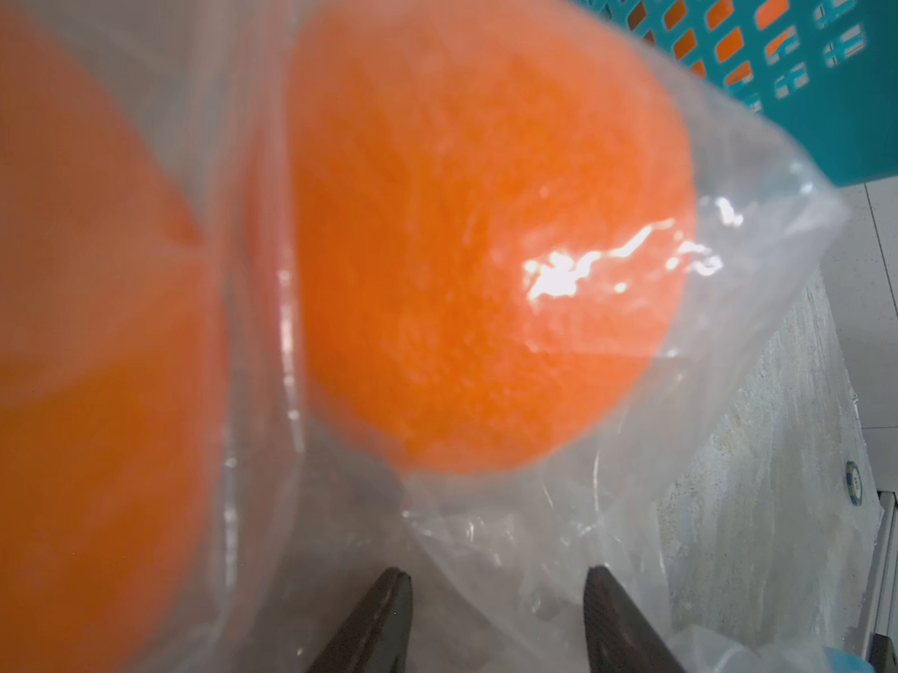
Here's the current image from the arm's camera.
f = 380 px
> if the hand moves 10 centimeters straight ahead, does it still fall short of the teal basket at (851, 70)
Nope
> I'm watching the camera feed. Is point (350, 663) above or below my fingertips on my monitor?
Below
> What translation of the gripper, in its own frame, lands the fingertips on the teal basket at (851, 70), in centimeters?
Right 10.0 centimeters, up 10.7 centimeters, forward 7.0 centimeters
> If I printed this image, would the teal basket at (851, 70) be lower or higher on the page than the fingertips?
Higher
